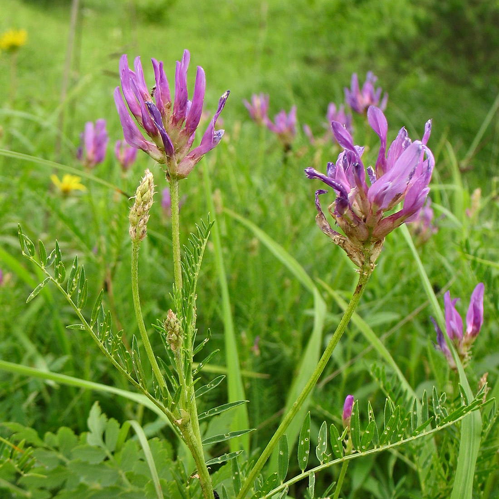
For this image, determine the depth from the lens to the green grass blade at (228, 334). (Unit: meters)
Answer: around 0.280m
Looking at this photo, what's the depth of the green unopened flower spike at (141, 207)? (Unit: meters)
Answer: around 0.198m
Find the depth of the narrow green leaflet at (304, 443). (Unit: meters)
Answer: around 0.208m
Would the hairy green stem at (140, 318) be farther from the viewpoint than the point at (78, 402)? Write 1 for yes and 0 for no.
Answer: 0
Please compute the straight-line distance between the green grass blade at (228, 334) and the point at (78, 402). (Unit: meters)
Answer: around 0.104m
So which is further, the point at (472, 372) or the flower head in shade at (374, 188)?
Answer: the point at (472, 372)
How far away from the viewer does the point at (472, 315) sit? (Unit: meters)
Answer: around 0.263m
